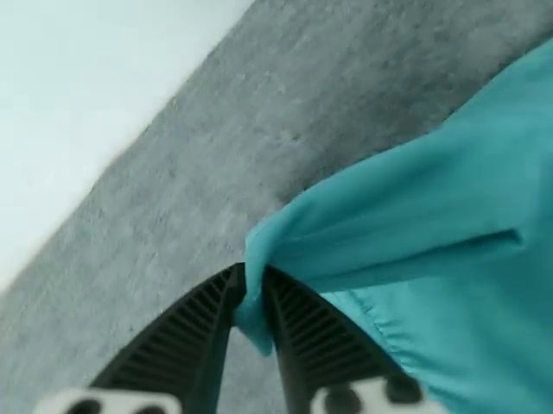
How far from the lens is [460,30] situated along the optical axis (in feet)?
0.757

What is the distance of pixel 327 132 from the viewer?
0.263m

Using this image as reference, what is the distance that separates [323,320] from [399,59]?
19.9 cm

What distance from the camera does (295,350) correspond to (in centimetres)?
9.3

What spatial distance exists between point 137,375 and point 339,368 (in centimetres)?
4.3

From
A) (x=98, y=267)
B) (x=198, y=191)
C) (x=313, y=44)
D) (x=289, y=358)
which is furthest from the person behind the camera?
(x=98, y=267)

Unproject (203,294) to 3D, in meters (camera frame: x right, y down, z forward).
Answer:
(-0.021, 0.025, 0.113)

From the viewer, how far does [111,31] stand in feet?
0.880

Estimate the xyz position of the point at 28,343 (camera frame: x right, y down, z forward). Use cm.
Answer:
(-24.5, 13.4, 38.6)

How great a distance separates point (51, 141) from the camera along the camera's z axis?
0.307m

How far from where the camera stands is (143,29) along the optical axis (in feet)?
0.924

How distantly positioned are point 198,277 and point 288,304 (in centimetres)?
20.2

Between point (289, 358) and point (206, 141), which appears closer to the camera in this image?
point (289, 358)

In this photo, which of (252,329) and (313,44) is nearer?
(252,329)

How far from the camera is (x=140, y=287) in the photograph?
32.7 cm

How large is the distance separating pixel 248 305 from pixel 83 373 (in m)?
0.301

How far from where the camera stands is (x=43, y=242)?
0.391 metres

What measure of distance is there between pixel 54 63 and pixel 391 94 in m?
0.222

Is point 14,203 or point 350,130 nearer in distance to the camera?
point 350,130

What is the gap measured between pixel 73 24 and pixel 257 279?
0.731 feet

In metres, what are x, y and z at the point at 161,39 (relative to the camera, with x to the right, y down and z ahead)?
(-0.086, -0.127, 0.295)

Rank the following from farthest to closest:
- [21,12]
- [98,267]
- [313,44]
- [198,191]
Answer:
[98,267] > [198,191] > [313,44] > [21,12]

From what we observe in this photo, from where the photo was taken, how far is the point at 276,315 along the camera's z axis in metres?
0.107
